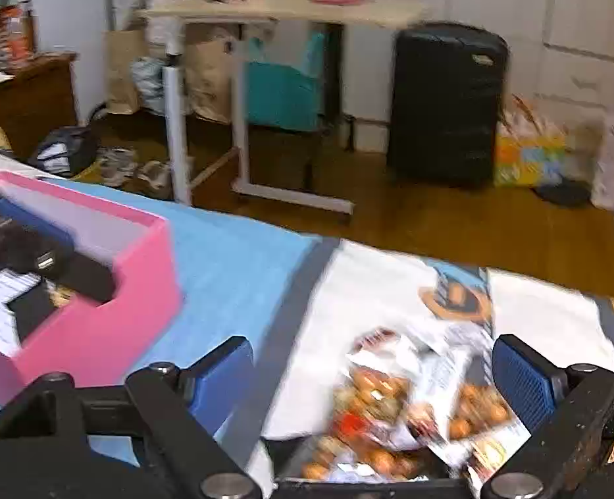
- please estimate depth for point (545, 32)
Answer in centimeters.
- I'd say 142.0 cm.
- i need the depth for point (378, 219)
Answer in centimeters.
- 147.8 cm, roughly.
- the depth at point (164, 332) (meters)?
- I'd say 0.477 m.
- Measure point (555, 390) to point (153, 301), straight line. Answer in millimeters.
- The distance is about 411 mm.
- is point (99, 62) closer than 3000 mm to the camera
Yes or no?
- yes
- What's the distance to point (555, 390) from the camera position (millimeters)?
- The camera is 87 mm from point (555, 390).
